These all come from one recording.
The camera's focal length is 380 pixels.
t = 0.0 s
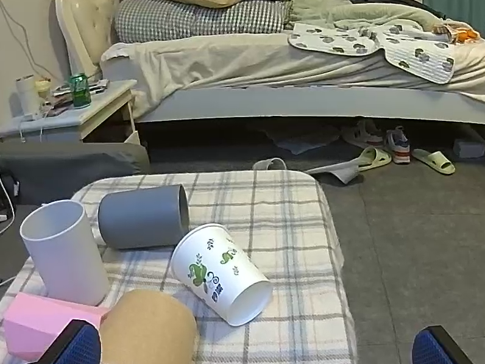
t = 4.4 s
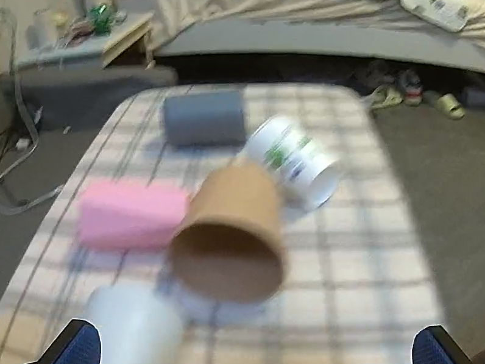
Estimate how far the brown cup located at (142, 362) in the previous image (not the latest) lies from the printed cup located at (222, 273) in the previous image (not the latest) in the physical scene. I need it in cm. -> Approximately 11.9 cm.
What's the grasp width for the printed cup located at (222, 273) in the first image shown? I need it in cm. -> roughly 5.9 cm
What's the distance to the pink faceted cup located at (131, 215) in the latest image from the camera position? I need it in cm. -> Close to 30.4 cm.
